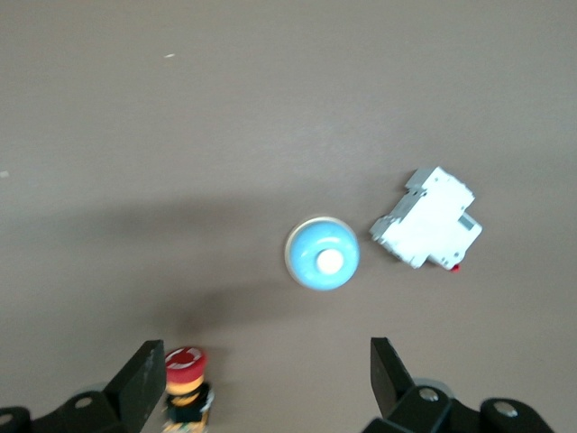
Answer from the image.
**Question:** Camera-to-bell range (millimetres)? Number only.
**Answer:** 274

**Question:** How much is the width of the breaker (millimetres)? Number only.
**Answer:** 69

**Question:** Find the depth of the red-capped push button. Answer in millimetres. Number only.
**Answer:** 283

